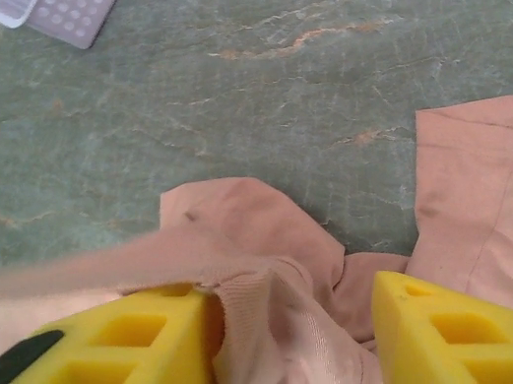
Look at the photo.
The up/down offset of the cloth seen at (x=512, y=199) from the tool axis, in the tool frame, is 7cm down.
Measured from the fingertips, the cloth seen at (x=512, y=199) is 21cm away.
